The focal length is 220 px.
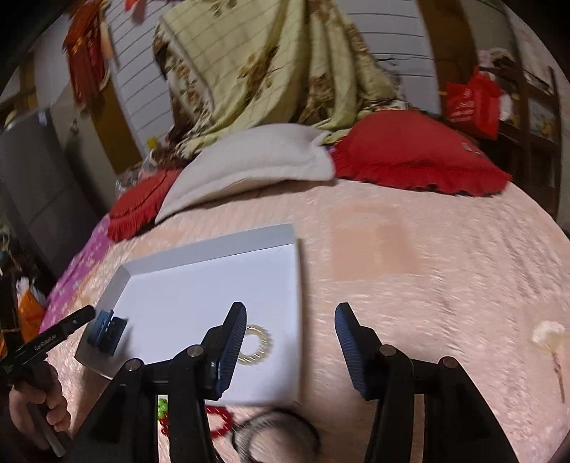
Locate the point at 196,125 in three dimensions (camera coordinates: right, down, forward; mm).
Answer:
(-437, -619, 875)

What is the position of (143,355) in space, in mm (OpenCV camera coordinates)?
(-176, 127, 206)

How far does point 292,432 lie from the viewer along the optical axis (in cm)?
12.6

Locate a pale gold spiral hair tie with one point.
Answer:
[255, 346]

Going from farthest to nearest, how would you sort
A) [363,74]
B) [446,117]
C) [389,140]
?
[446,117]
[363,74]
[389,140]

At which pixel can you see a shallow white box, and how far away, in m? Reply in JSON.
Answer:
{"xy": [210, 246], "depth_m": 0.300}

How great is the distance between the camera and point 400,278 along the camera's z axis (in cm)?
20.2

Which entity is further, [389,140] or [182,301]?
[389,140]

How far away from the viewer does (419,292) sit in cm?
18.3

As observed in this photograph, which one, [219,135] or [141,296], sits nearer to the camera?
[141,296]

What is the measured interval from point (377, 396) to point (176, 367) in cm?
7.3

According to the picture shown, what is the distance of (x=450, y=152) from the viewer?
0.276 meters

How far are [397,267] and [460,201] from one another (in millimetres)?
192

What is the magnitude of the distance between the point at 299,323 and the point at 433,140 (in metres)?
0.387

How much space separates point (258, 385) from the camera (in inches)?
6.40

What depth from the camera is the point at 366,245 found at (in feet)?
0.814

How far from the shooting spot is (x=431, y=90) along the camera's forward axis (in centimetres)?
70.5

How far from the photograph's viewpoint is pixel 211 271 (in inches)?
11.51

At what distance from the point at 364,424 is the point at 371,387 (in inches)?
3.86

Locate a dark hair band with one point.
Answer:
[274, 424]
